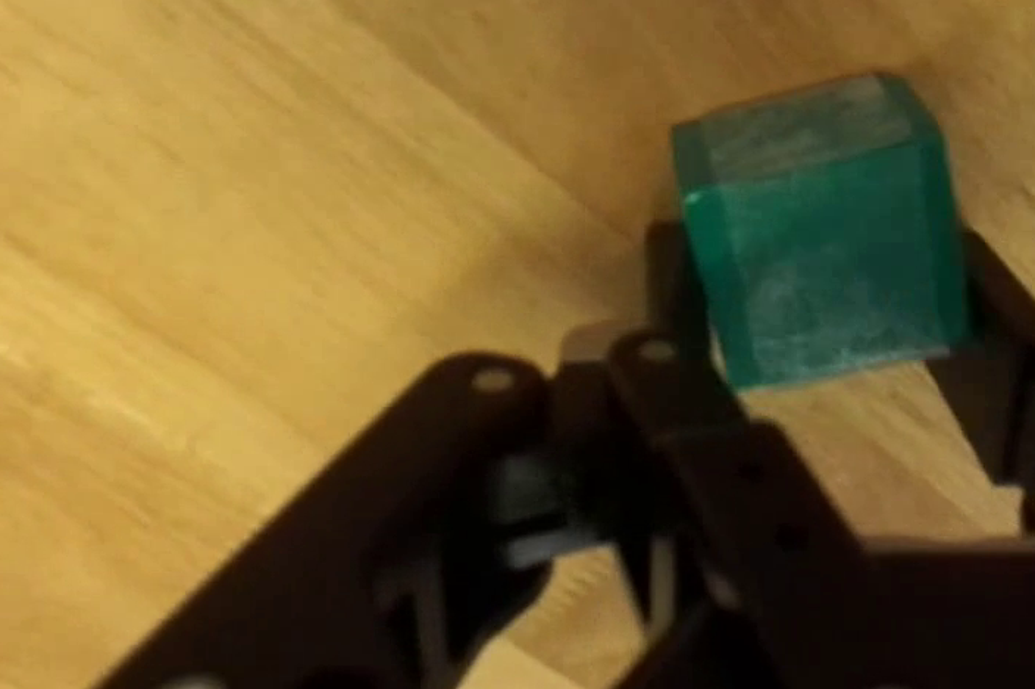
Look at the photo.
narrower than 6cm, the green block? Answer in JSON. Answer: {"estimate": true}
Estimate how far from the lens the green block is. Give it in cm. Answer in JSON. Answer: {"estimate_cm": 14.0}
